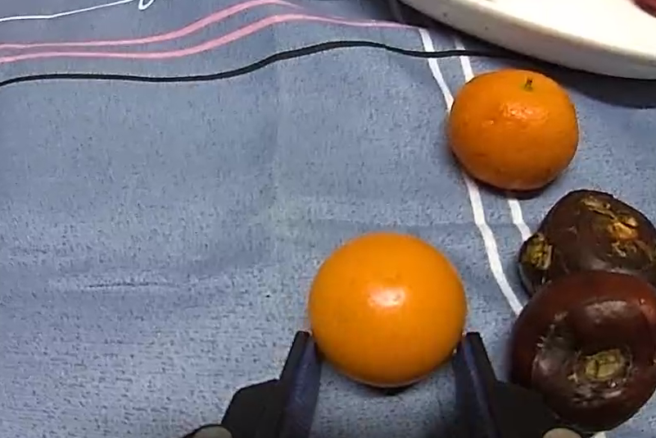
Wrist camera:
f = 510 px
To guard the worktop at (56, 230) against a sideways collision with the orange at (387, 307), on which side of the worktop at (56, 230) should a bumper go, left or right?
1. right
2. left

1.

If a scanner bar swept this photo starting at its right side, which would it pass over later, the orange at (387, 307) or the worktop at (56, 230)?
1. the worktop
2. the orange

1.

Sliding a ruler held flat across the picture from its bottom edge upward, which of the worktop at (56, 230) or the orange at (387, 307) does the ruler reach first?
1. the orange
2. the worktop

1.

